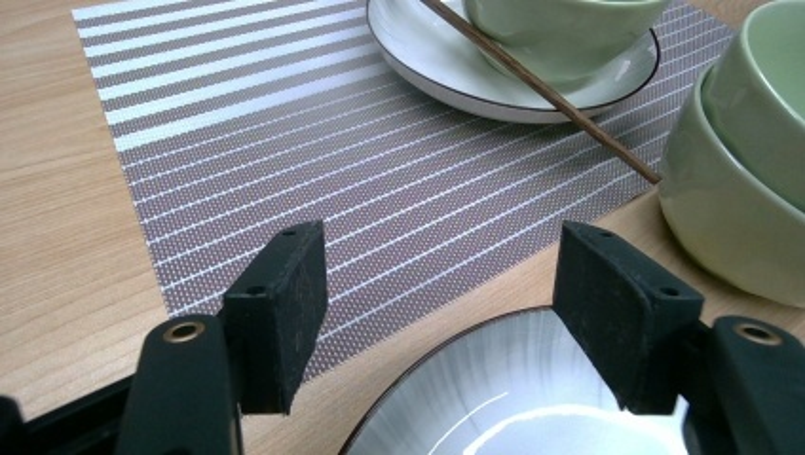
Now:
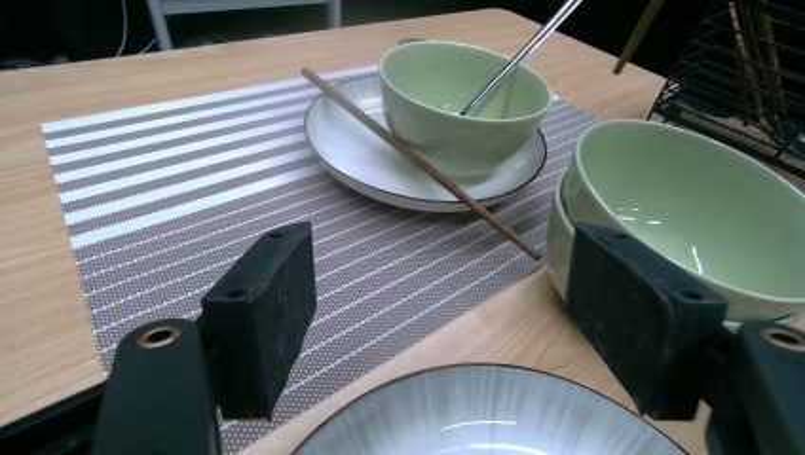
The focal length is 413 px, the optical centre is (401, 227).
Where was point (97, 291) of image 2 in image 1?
[147, 198]
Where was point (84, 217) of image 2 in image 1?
[126, 116]
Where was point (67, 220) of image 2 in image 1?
[109, 120]
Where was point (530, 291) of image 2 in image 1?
[631, 220]
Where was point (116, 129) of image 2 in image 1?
[153, 18]
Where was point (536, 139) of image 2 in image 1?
[647, 37]
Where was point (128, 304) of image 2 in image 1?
[179, 215]
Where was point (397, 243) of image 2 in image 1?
[475, 158]
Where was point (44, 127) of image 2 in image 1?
[75, 14]
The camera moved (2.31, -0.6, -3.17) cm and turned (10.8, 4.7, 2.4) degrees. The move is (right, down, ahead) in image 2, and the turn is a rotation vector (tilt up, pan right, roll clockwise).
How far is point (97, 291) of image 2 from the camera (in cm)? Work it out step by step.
Match in image 1: (147, 198)
Lens distortion: small
Without the rotation = (147, 198) rotated by (-10.8, -4.7, -2.4) degrees = (96, 289)
Shift in y = 289 - 291 = -2 px, too small to triangulate
Depth by eye ~ 21.4 cm
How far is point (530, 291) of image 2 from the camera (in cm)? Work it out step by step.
Match in image 1: (631, 220)
Lens distortion: small
Without the rotation = (631, 220) rotated by (-10.8, -4.7, -2.4) degrees = (592, 289)
Shift in x = 592 - 530 = 62 px
Pixels from centre = 592 - 401 = 191 px
Depth = (focal length * move right - pixels from centre * move ahead) / shift = (413 * 2.31 - 191 * (-3.17)) / 62 = (954.03 - (-605.47)) / 62 = 1559.5 / 62 = 25.2 cm
